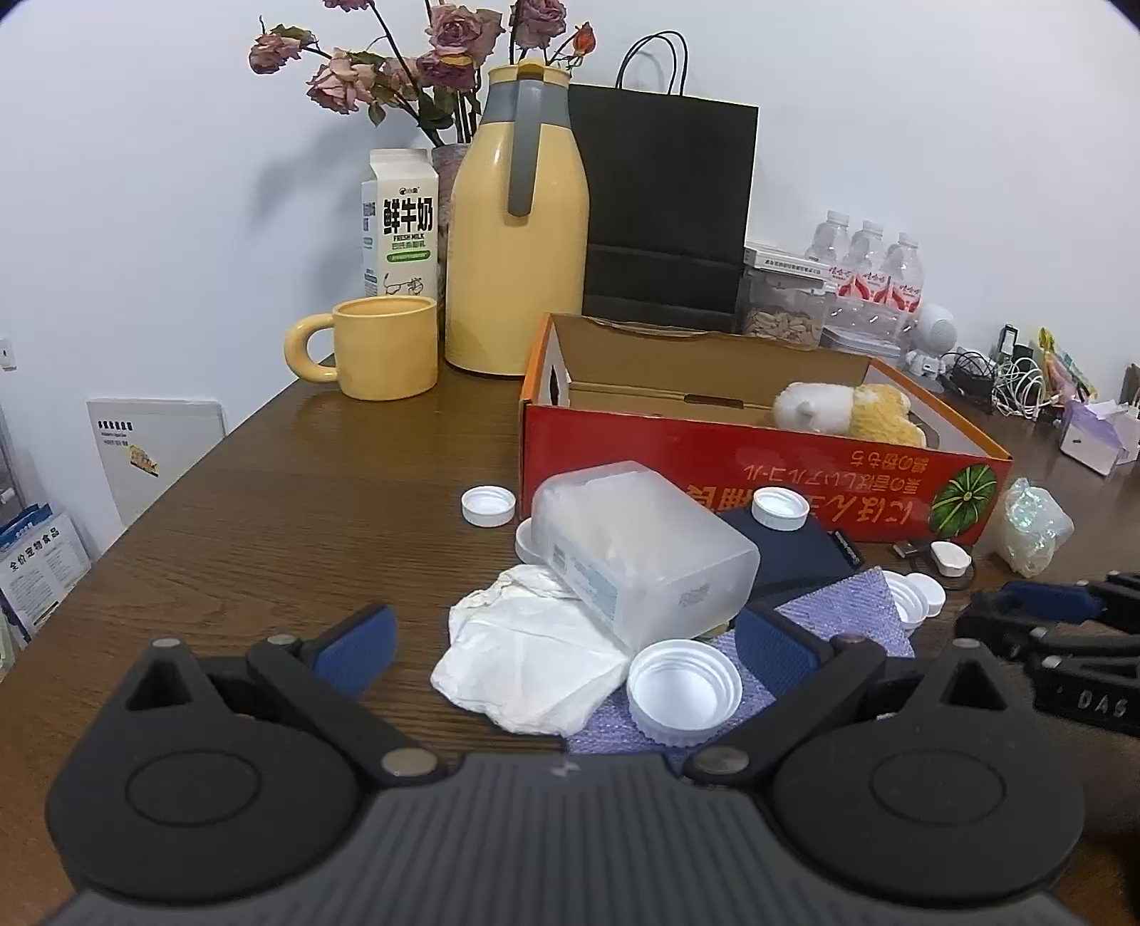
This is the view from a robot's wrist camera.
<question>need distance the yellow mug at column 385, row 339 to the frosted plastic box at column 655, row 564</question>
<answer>0.317 metres.</answer>
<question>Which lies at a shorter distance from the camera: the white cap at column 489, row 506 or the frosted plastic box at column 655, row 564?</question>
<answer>The frosted plastic box.</answer>
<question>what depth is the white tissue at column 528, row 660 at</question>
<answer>0.186 metres.</answer>
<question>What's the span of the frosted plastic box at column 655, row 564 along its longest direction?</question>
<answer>0.090 metres.</answer>
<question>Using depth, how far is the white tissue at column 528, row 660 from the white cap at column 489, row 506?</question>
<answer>0.115 metres.</answer>
